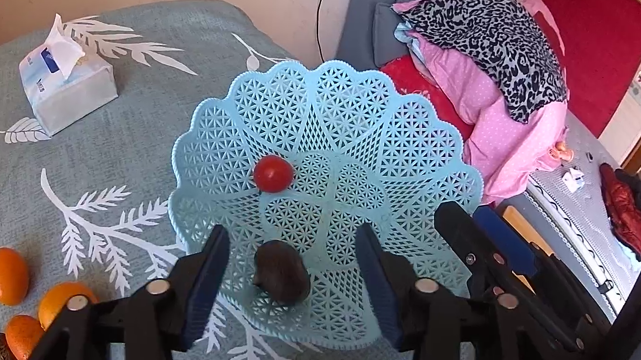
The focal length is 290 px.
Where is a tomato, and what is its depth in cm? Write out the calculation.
Location: (272, 173)
Edge pixels: (258, 160), (286, 188)
Apparent span = sqrt((286 - 258)**2 + (188 - 160)**2) = 40 px
Physical span ~ 2.9 cm
Distance from the camera = focal length * physical span / apparent span = 290 * 2.9 / 40 = 21.0 cm
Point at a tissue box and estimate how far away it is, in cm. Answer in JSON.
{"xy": [68, 82], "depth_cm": 20.6}
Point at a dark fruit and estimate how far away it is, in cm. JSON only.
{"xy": [283, 277], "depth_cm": 14.5}
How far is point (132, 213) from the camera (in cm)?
18.9
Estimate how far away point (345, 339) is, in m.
0.121
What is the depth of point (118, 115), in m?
0.247
